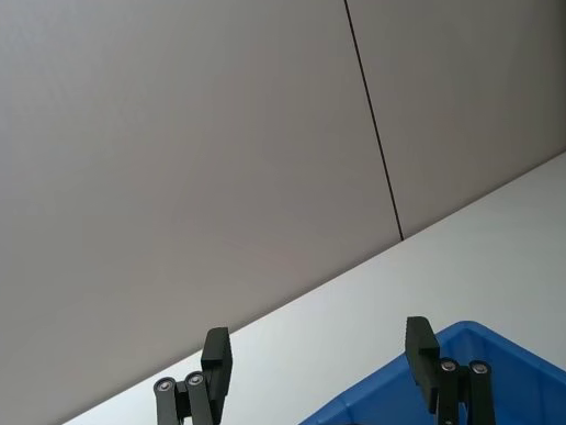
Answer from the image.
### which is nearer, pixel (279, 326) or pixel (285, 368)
Pixel (285, 368)

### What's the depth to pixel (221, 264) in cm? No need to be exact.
Approximately 53 cm

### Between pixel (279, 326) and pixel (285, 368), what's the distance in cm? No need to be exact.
Approximately 7 cm

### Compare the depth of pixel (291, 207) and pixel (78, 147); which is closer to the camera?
Pixel (78, 147)

